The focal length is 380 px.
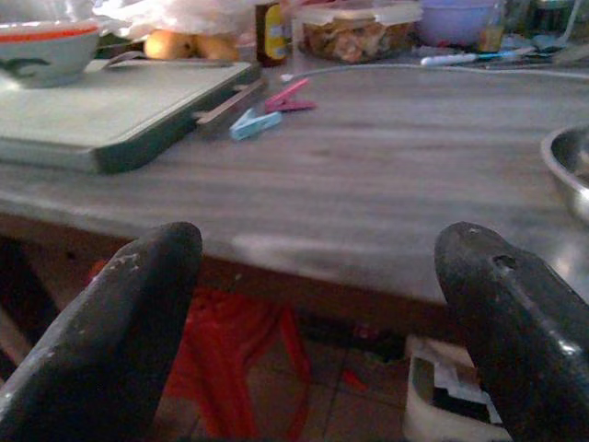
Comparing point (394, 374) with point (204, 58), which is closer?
point (204, 58)

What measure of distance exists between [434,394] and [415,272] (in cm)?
57.0

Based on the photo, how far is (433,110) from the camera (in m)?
0.362

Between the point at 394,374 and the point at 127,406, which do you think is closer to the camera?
the point at 127,406

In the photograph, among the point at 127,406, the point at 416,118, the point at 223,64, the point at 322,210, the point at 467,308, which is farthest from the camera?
the point at 223,64

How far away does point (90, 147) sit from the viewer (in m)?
0.271

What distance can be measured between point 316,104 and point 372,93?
6.9cm

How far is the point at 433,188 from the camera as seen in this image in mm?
245

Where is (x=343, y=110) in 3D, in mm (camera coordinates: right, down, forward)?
(41, -106, 371)

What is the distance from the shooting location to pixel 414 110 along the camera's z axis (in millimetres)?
362

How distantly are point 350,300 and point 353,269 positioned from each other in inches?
0.71

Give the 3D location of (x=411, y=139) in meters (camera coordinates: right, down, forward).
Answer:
(0.090, -0.065, 0.308)

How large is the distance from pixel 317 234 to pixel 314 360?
82.1 centimetres

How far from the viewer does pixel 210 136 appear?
33.2 cm

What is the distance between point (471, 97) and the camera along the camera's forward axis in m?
0.389

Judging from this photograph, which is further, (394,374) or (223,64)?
(394,374)

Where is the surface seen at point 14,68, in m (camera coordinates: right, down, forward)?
(-0.311, -0.163, 0.407)

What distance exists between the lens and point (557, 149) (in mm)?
234

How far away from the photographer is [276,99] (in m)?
0.371

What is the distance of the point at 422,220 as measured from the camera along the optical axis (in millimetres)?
217

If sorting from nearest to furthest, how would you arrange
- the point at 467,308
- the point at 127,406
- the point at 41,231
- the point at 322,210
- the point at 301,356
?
the point at 127,406 < the point at 467,308 < the point at 322,210 < the point at 41,231 < the point at 301,356

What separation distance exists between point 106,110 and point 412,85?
32.4cm

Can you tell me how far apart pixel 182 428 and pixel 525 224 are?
0.870 m
